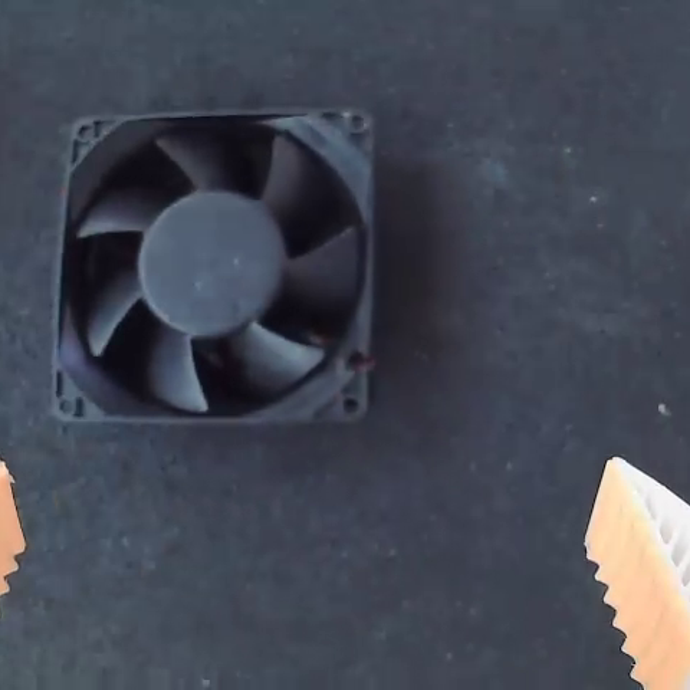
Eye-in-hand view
The real-world width of the cooling fan seen at x=216, y=281 is close to 93 millimetres.
The cooling fan seen at x=216, y=281 lies at roughly 226 millimetres from the camera.
